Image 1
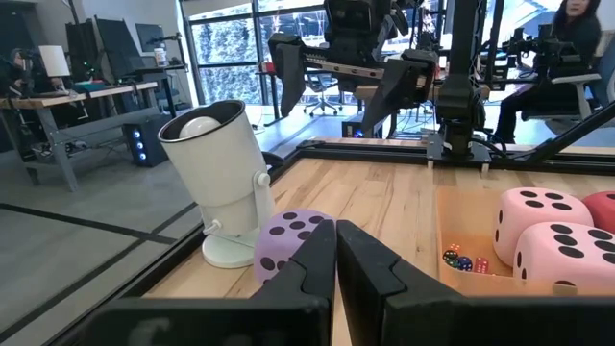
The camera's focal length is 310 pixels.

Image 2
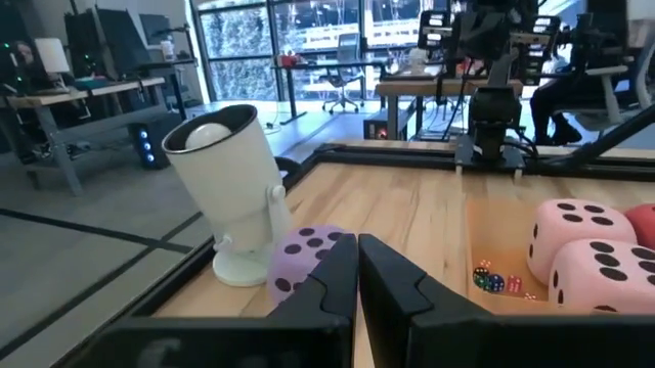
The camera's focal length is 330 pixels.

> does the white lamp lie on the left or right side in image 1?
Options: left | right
left
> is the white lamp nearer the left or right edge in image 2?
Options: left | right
left
